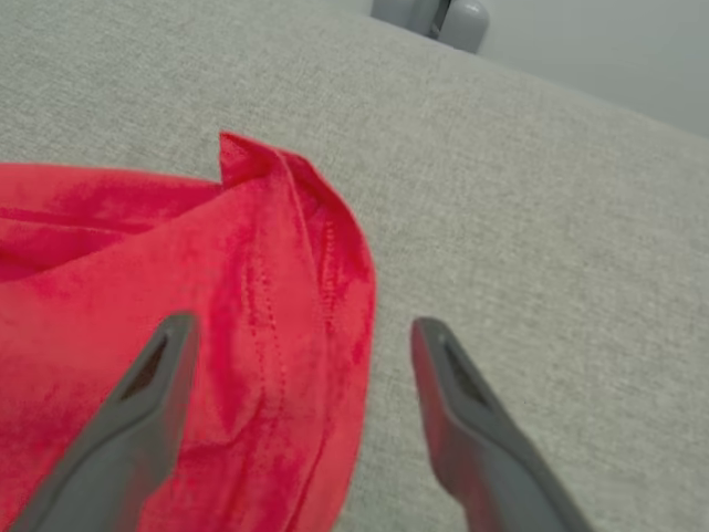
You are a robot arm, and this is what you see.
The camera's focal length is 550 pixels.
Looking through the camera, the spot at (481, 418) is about 8.3 centimetres away.
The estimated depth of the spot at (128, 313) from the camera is 13.3 centimetres.
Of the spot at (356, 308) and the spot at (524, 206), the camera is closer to the spot at (356, 308).
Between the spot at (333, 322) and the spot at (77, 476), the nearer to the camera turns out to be the spot at (77, 476).
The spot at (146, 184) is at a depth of 15.1 centimetres.
